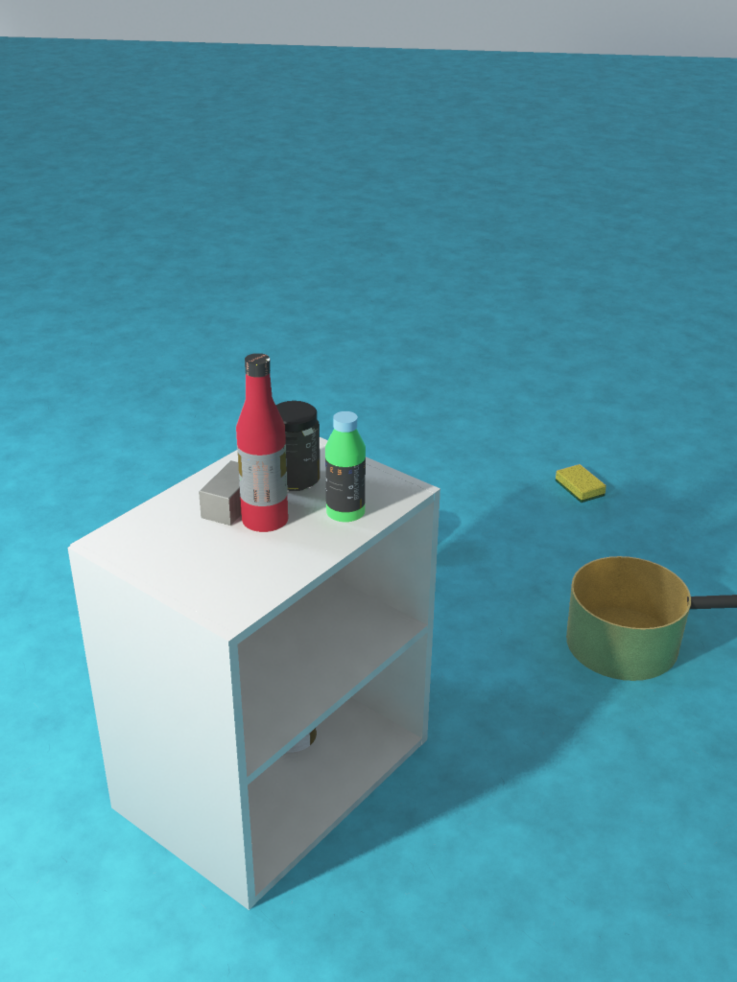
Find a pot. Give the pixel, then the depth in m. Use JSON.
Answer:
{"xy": [634, 606], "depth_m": 2.063}

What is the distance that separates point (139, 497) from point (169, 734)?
3.230 ft

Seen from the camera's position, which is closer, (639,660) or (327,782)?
(327,782)

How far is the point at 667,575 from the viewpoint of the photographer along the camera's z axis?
199.0 cm

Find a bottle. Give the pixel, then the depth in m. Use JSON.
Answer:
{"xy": [261, 452], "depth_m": 1.385}

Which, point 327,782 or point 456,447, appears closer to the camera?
point 327,782

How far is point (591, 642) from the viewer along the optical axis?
1.909 metres

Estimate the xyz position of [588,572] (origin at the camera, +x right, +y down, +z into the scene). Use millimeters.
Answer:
(389, 145, 2010)

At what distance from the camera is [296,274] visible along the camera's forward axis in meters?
3.376

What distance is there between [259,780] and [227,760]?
33.3cm

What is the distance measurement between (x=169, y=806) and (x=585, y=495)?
1.164m

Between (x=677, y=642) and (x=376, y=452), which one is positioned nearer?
(x=677, y=642)

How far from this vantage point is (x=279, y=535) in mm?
1444

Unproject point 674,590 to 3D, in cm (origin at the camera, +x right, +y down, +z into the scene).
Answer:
(53.3, 17.3, 198.4)

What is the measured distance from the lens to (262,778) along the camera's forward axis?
5.611 feet

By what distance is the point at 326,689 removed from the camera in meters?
1.540

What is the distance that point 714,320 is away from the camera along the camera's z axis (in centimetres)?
313.0

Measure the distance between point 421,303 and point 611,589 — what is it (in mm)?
1387

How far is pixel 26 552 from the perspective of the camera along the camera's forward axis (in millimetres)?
2204
